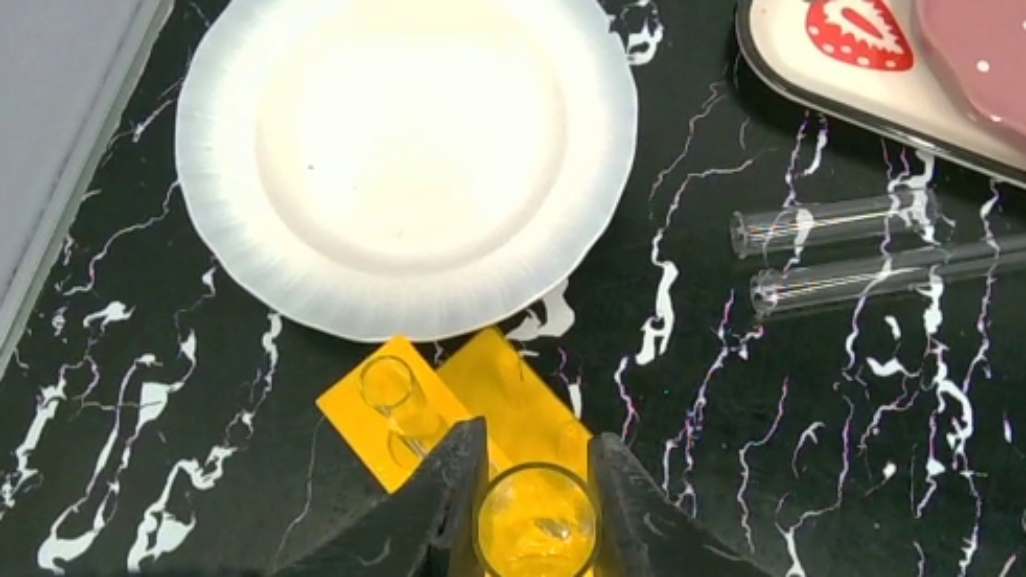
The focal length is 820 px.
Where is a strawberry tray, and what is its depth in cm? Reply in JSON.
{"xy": [826, 21], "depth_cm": 41.8}
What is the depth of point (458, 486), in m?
0.110
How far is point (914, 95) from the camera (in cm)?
40.8
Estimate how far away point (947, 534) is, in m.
0.361
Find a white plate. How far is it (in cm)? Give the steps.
Location: (408, 109)
Endpoints: (178, 131), (634, 131)
Size in pixels = 634 − 178 = 456 px
Actual size ≈ 20.5 cm
Distance from the camera = focal length × actual size / size in pixels = 820 × 20.5 / 456 = 36.9 cm
